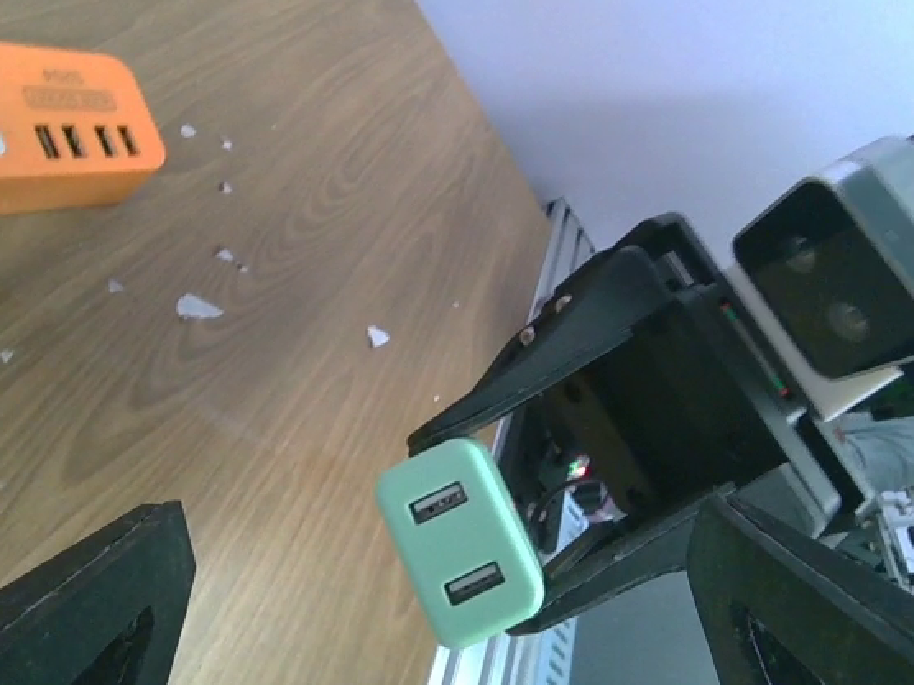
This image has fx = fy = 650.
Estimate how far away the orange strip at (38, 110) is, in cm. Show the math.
Real size ≈ 5.7 cm
Endpoints: (38, 46), (38, 209)
Size in the image = 209 − 46 = 163 px
Distance = focal length × real size / size in the image = 650 × 5.7 / 163 = 22.7 cm
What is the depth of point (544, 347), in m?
0.17
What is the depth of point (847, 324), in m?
0.15
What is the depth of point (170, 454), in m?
0.25
